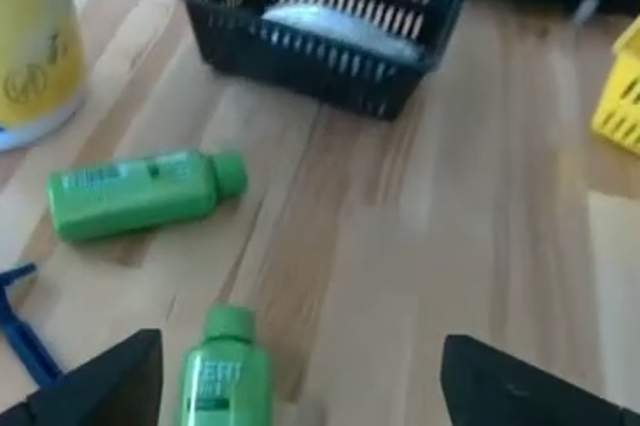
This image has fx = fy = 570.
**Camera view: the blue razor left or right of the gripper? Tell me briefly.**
Going by the photo, left.

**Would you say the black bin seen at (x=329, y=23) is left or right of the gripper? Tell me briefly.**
right

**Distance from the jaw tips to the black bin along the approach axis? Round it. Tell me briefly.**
10 inches from the fingertips.

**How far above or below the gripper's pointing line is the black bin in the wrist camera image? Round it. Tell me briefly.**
Just 3 inches up.

